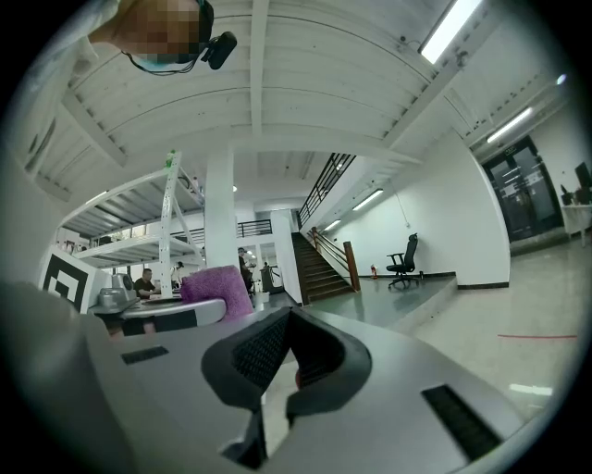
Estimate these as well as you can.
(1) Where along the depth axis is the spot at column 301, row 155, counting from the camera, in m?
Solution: Approx. 5.789 meters
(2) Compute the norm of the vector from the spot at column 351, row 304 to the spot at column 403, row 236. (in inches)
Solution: Approx. 83.0 inches
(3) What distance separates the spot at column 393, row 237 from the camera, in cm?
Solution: Approx. 318.1 centimeters
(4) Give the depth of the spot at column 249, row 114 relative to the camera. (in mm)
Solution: Approx. 1193 millimeters
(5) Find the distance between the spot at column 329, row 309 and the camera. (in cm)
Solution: Approx. 227.7 centimeters
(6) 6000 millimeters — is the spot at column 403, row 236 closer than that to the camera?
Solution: Yes
